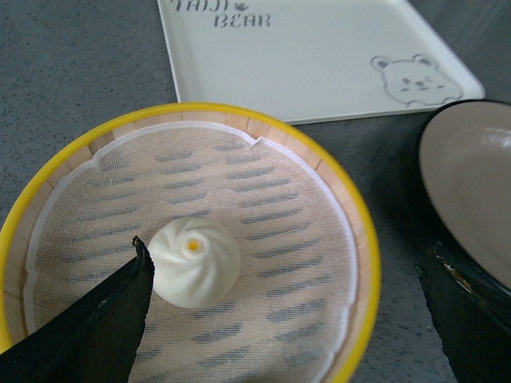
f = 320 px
(1) Does the plate near column 300, row 61 appear on the left or right relative to the tool tip?
A) right B) left
Solution: A
(2) Robot, how far forward along the approach axis is the plate near column 300, row 61 from your fingertips?
A) 0.894 meters B) 0.345 meters C) 0.555 meters
Solution: B
(3) Up or down relative to the camera picture to get the arm pointing at the plate near column 300, row 61?
A) up B) down
Solution: A
